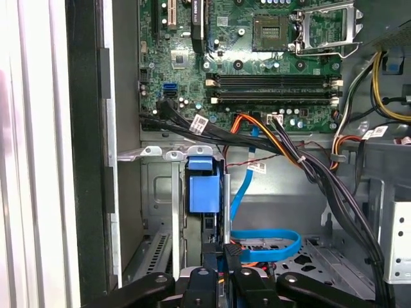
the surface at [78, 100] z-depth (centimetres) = 15.9
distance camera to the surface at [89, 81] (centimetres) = 15.8
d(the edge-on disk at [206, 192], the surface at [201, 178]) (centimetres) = 1.0
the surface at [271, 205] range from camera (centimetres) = 34.6
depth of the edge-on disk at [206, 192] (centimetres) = 18.1
